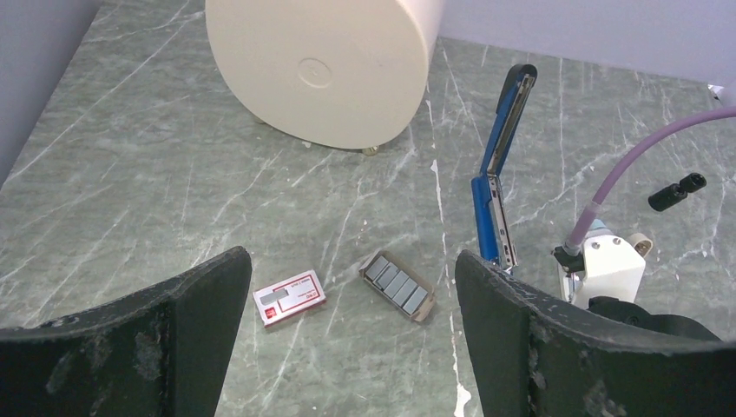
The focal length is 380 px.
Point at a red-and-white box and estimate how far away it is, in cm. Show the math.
Position in the image: (291, 297)
Edge pixels: (258, 310), (320, 283)
Size in the image = sqrt((320 - 258)^2 + (310 - 283)^2) = 68 px
Actual size ≈ 6.7 cm
Distance from the camera = focal length * actual size / size in the image = 380 * 6.7 / 68 = 37.4 cm
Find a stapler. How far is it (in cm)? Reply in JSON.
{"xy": [501, 165], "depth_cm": 49.6}
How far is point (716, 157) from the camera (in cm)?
64.9
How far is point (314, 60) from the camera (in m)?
0.369
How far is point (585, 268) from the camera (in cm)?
29.7
